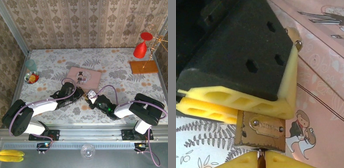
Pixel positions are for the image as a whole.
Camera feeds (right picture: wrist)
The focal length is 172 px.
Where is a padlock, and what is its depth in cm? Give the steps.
Position in the image: (260, 131)
Opposite edges: (259, 147), (263, 115)
Apparent size = √((263 - 259)² + (147 - 115)²) = 32 px
Physical size ≈ 1.7 cm
Distance from the camera = focal length × physical size / apparent size = 172 × 1.7 / 32 = 9.1 cm
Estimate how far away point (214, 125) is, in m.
0.188
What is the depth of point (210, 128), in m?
0.185
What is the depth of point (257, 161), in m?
0.081
